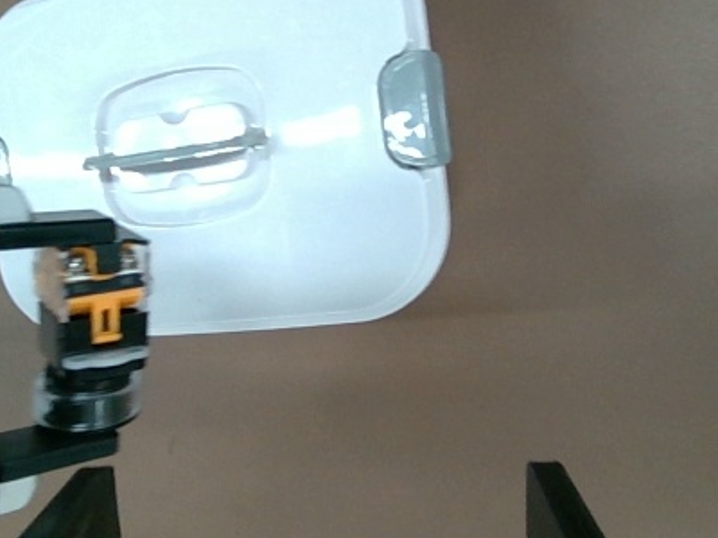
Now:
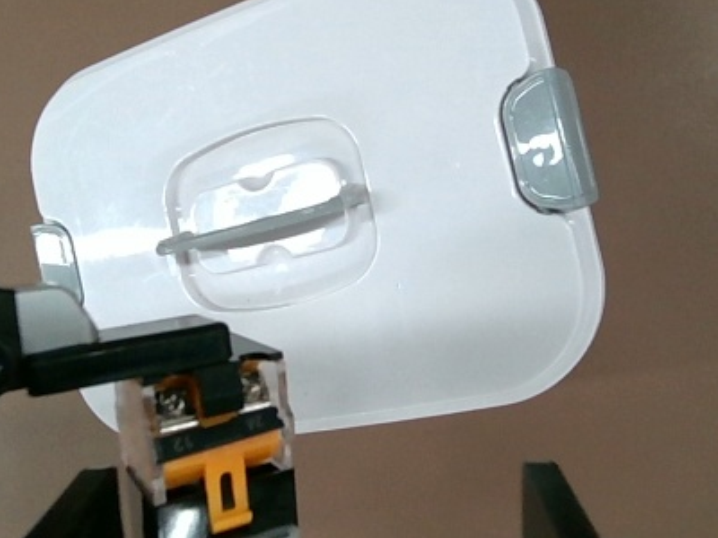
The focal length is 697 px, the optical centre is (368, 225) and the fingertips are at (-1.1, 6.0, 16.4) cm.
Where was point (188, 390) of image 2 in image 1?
[86, 257]
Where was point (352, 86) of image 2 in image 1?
[262, 44]
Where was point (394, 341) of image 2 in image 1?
[275, 262]
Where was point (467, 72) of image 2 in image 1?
[356, 44]
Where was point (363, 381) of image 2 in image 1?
[248, 293]
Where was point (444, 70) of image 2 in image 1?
[338, 40]
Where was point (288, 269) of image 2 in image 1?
[194, 194]
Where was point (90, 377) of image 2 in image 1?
[27, 242]
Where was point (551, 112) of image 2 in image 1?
[419, 85]
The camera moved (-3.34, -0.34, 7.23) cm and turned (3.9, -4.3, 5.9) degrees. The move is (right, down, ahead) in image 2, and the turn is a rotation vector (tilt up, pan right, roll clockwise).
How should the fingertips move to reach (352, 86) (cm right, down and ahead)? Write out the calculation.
Same point in image 1: (262, 44)
Lens distortion: small
Corrected for the turn = (262, 44) rotated by (-3.9, 4.3, -5.9) degrees = (301, 104)
Parallax in x = 301 − 352 = -51 px
Pixels from centre = 301 − 368 = -67 px
Depth = (focal length × move right − pixels from centre × move ahead) ÷ parallax = (697 × (-3.34) − (-67) × 7.23) ÷ (-51) = (-2327.98 − (-484.41)) ÷ (-51) = -1843.57 ÷ (-51) = 36.1 cm
Right of the camera = (x − centre x) × depth ÷ focal length = (352 − 368) × 36.1 ÷ 697 = -0.8 cm
Down from the camera = (y − centre y) × depth ÷ focal length = (86 − 225) × 36.1 ÷ 697 = -7.2 cm
From the fingertips = (right, down, depth) − fingertips = (-0.8, -7.2, 36.1) − (-1.1, 6.0, 16.4) = (0.3, -13.2, 19.7) cm
Between the fingers? no
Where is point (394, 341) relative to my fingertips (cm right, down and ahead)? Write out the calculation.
Same point in image 1: (275, 262)
Lens distortion: small
Corrected for the turn = (275, 262) rotated by (-3.9, 4.3, -5.9) degrees = (334, 316)
Parallax in x = 334 − 394 = -60 px
Pixels from centre = 334 − 368 = -34 px
Depth = (focal length × move right − pixels from centre × move ahead) ÷ parallax = (697 × (-3.34) − (-34) × 7.23) ÷ (-60) = (-2327.98 − (-245.82)) ÷ (-60) = -2082.16 ÷ (-60) = 34.7 cm
Right of the camera = (x − centre x) × depth ÷ focal length = (394 − 368) × 34.7 ÷ 697 = 1.3 cm
Down from the camera = (y − centre y) × depth ÷ focal length = (341 − 225) × 34.7 ÷ 697 = 5.8 cm
From the fingertips = (right, down, depth) − fingertips = (1.3, 5.8, 34.7) − (-1.1, 6.0, 16.4) = (2.4, -0.2, 18.3) cm
Between the fingers? no
